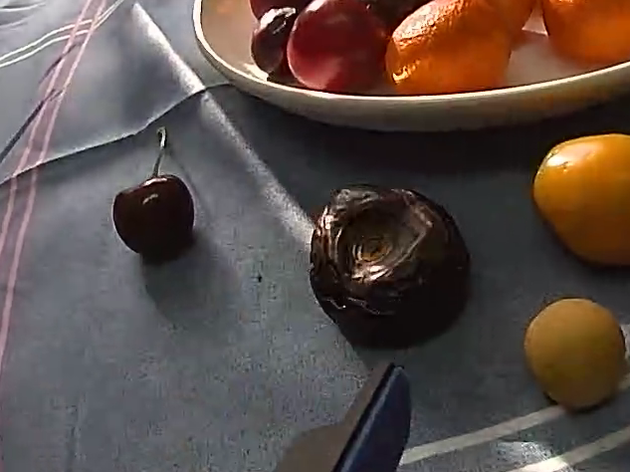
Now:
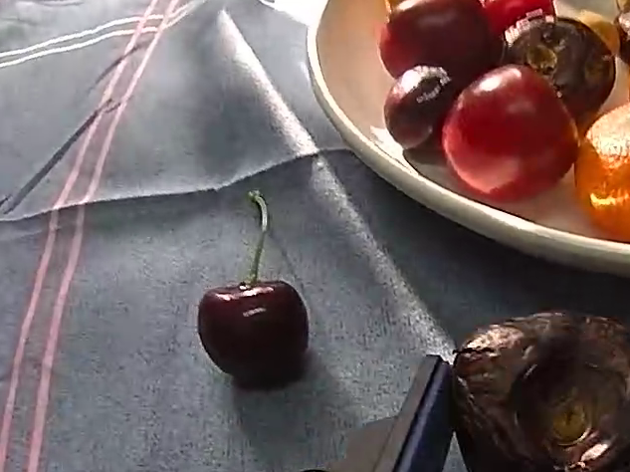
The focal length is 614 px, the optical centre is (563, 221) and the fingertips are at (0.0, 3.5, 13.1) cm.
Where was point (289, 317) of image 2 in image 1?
[178, 201]
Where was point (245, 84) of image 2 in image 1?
[154, 54]
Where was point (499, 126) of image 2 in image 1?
[321, 36]
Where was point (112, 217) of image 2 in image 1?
[58, 171]
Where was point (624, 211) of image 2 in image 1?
[415, 79]
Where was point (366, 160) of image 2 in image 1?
[240, 86]
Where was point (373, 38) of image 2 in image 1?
out of view
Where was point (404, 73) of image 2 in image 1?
[263, 16]
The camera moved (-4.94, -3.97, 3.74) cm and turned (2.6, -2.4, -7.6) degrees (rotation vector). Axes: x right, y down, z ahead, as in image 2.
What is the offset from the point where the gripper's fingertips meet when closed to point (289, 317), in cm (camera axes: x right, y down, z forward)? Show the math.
In image 1: (178, 201)
Lens distortion: too large to triangulate
Estimated depth ≈ 14.0 cm
Right of the camera ≈ -6.8 cm
Down from the camera ≈ 2.4 cm
Offset = (right, down, depth) - fingertips = (-6.8, 2.4, 14.0) - (0.0, 3.5, 13.1) = (-6.8, -1.1, 0.9) cm
Would closing now pinch that exact spot? no
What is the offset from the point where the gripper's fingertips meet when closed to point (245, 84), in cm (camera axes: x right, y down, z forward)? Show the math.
In image 1: (154, 54)
Lens distortion: too large to triangulate
Estimated depth ≈ 21.0 cm
Right of the camera ≈ -12.3 cm
Down from the camera ≈ -5.3 cm
Offset = (right, down, depth) - fingertips = (-12.3, -5.3, 21.0) - (0.0, 3.5, 13.1) = (-12.3, -8.8, 7.9) cm
Would closing now pinch that exact spot? no
